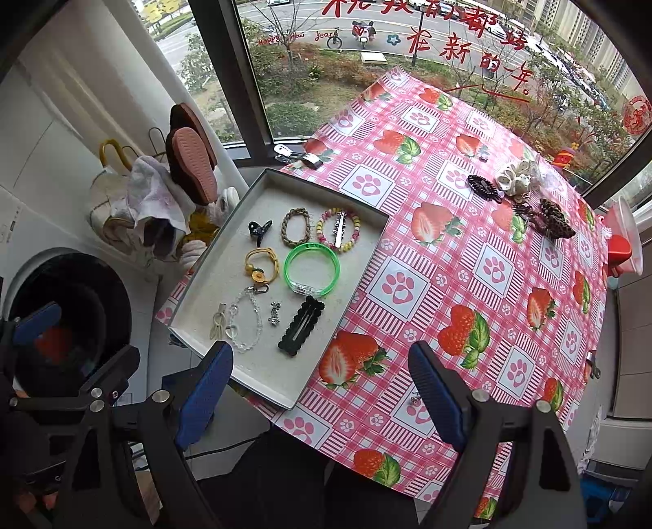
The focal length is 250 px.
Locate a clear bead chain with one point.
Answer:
(245, 322)

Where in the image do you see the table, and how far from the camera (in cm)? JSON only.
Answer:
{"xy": [481, 261], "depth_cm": 34.6}

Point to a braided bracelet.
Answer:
[296, 226]

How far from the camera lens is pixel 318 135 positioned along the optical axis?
1.387ft

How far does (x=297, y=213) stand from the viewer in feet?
1.242

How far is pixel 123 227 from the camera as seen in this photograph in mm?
510

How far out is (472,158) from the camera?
40.4 centimetres

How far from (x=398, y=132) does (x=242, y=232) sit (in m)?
0.361

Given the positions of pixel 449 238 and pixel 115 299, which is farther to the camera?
pixel 115 299

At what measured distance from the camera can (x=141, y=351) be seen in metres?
0.817

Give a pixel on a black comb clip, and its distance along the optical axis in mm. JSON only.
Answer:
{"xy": [483, 187], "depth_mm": 377}

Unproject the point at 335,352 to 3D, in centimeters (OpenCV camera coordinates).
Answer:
(2.2, 10.0, 32.6)

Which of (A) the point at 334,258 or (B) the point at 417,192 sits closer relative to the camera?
(A) the point at 334,258

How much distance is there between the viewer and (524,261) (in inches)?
13.40

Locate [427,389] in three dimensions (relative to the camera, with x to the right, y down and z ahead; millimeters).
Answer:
(45, 46, 90)

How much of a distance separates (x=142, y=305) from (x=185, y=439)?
103.1 cm

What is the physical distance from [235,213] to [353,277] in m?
0.202

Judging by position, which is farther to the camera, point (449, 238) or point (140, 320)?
point (140, 320)

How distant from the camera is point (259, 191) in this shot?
38.9cm

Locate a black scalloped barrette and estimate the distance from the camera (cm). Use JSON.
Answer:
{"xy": [302, 326], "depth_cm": 33.1}

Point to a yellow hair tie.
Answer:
(261, 265)

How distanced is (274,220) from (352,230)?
0.122 meters

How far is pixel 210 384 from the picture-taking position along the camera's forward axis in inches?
3.49
